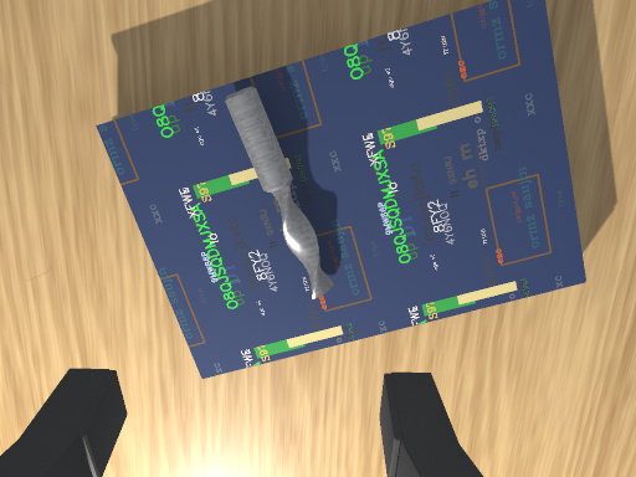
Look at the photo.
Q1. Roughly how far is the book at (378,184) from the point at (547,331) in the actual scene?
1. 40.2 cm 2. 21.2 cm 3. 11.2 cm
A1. 3

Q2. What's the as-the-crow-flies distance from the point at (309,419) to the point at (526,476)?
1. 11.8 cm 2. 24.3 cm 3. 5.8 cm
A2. 1

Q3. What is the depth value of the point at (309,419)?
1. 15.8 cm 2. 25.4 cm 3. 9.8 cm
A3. 2

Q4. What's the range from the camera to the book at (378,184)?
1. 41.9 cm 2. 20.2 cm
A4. 2

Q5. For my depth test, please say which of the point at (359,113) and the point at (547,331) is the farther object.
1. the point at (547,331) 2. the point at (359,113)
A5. 1

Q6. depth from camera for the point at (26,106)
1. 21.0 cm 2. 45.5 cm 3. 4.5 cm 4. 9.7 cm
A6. 1

